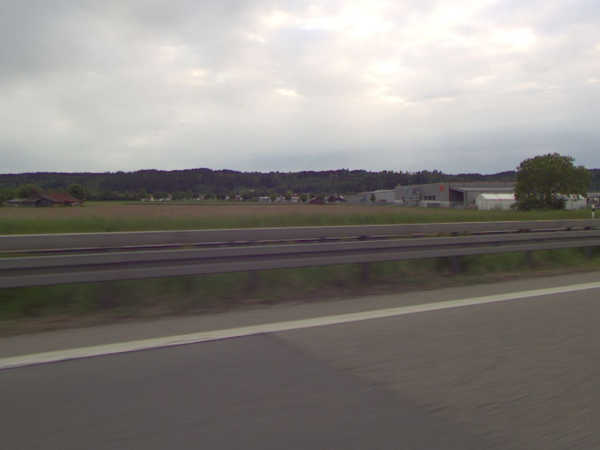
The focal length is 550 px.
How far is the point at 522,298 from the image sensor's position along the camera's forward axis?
26.0ft

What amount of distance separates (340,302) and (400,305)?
2.55 feet

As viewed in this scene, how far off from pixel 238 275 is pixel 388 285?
2.37 m

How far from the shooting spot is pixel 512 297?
790cm

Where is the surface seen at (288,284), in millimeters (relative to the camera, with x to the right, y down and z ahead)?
(-167, 814, 7967)

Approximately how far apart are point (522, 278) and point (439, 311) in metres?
3.42

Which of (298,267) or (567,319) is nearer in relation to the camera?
(567,319)

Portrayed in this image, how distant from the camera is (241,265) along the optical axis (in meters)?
7.18

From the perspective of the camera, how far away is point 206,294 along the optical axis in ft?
23.4

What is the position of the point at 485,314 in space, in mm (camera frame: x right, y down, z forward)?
(2224, 1028, 6722)

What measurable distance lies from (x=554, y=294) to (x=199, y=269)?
5087mm

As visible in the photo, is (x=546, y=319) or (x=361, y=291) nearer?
(x=546, y=319)

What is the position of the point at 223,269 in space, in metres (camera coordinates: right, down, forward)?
(-0.99, 0.53, 7.02)

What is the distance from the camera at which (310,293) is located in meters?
7.64

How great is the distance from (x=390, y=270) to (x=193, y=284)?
11.3ft

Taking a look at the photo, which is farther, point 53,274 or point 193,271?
point 193,271

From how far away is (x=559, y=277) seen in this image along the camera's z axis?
9.79m

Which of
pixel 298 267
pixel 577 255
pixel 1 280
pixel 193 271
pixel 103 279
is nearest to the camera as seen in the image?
pixel 1 280

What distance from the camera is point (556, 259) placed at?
11354 mm

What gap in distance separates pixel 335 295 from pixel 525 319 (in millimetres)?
2421

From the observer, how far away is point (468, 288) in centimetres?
848

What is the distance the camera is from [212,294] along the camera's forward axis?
283 inches

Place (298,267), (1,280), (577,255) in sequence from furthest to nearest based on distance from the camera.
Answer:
(577,255) → (298,267) → (1,280)
